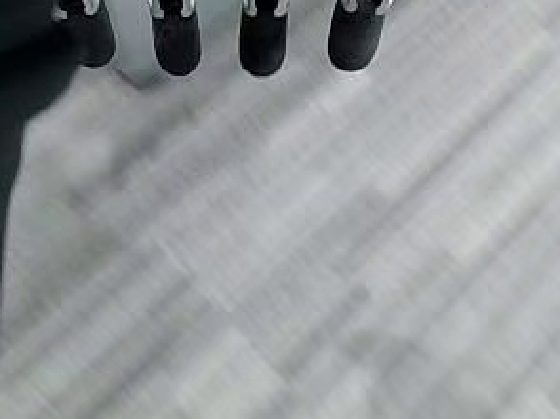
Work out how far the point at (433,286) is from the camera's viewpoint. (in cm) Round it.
68
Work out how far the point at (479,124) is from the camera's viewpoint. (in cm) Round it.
75
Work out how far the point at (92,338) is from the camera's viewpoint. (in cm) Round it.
62
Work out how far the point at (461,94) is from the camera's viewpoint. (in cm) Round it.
76
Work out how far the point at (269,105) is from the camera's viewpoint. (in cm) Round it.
73
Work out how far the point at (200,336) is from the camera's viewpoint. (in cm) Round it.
64
